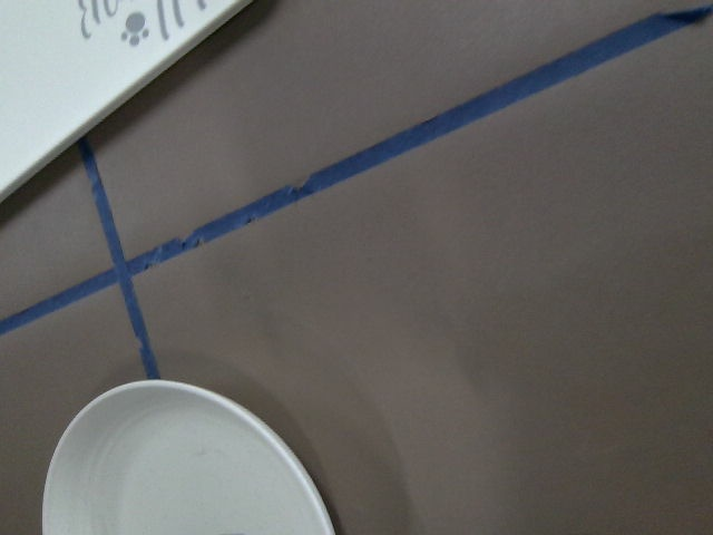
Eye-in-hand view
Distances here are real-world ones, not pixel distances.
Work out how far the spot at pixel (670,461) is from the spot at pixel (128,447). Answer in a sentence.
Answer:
I'd say 29.0 cm.
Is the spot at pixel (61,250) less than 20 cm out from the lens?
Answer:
No
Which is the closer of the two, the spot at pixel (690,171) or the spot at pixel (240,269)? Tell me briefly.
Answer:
The spot at pixel (690,171), it seems.
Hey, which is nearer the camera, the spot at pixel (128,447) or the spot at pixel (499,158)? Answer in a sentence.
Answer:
The spot at pixel (499,158) is nearer the lens.
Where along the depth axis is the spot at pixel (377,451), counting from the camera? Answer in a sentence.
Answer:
It's 26.3 cm away.
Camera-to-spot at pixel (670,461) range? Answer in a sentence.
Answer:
That's 21.6 cm.
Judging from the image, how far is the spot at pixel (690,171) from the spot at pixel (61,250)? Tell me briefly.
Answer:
Close to 35.3 cm.
